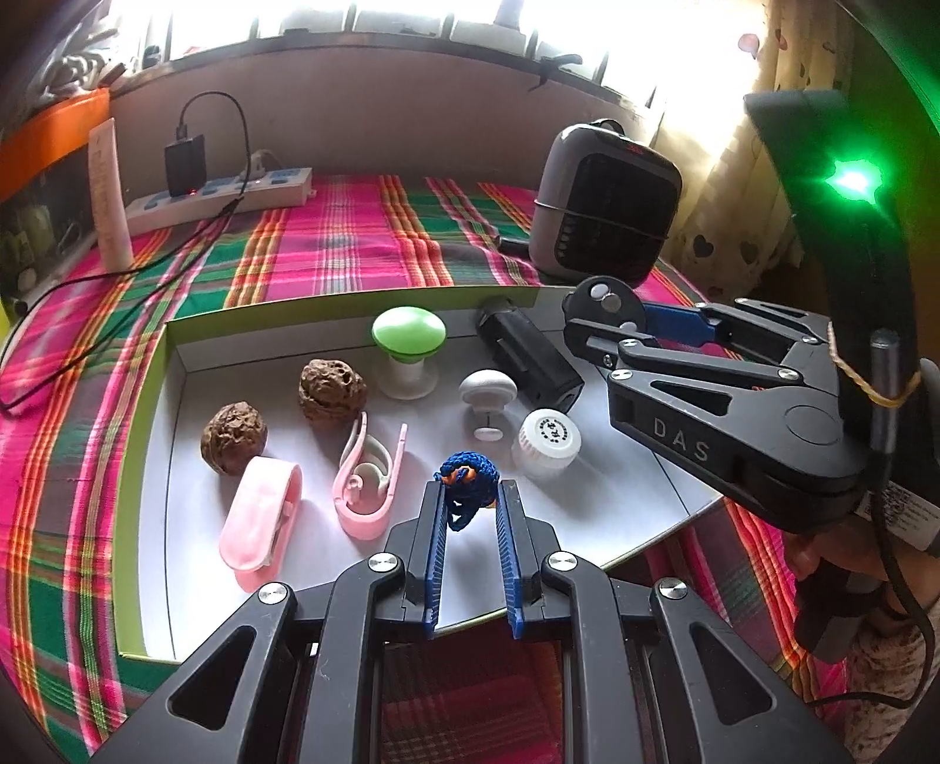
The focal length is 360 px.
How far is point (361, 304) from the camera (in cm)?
16.3
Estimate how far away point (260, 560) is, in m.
0.085
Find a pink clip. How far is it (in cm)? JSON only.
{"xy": [256, 534], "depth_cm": 9.0}
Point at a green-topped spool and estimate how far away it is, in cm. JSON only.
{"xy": [409, 335], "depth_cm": 15.2}
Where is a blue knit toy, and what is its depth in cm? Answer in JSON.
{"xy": [468, 476], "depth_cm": 11.3}
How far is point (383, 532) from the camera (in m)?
0.124
